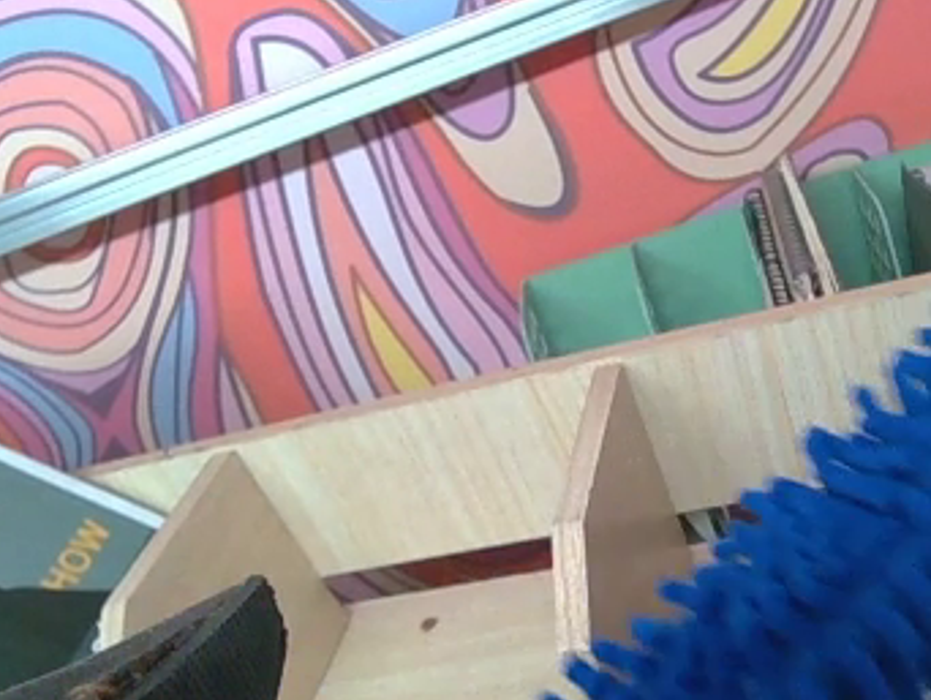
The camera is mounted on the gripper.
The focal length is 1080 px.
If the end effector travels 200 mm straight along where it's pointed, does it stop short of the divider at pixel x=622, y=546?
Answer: no
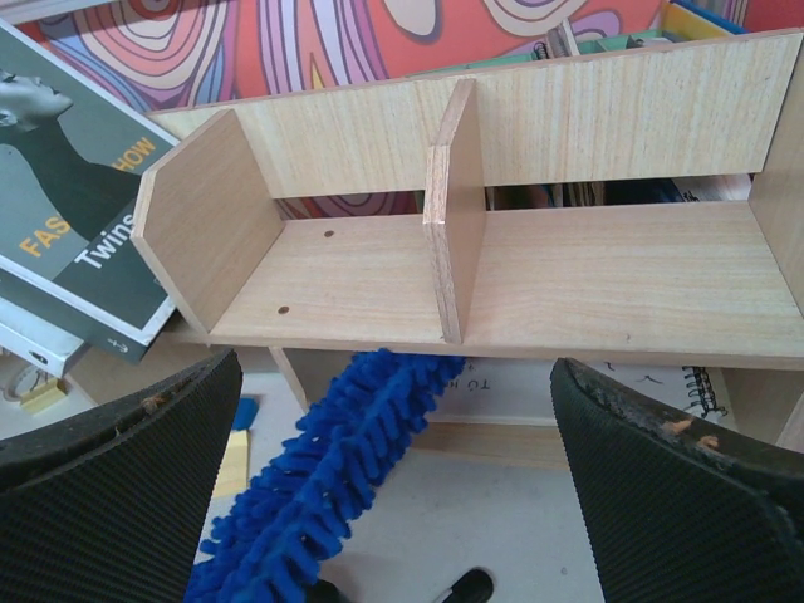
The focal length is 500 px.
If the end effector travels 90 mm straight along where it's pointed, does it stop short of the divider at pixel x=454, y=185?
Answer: yes
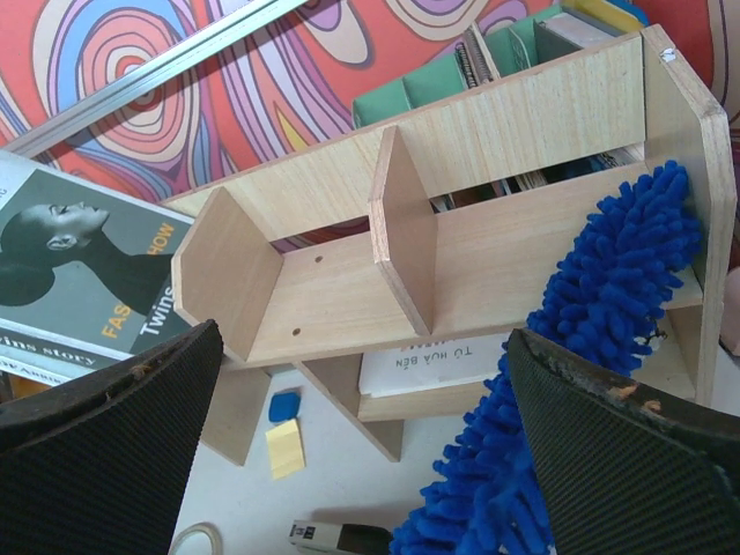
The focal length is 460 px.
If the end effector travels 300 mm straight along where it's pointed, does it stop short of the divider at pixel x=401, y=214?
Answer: no
